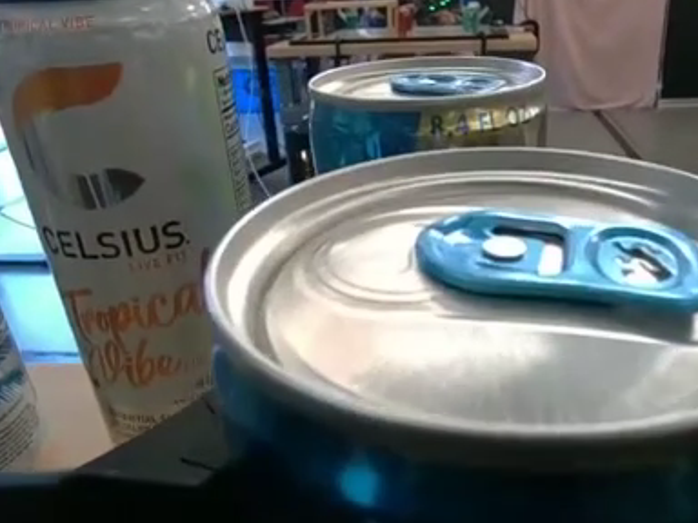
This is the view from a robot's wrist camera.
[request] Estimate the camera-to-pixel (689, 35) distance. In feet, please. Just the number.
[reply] 14.3
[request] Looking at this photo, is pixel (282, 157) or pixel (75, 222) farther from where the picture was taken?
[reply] pixel (282, 157)
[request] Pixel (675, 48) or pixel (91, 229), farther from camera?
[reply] pixel (675, 48)
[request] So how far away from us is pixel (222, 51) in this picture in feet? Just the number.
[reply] 0.5
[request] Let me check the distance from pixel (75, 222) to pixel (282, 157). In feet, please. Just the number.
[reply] 11.5
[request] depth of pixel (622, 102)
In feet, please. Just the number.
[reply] 15.7
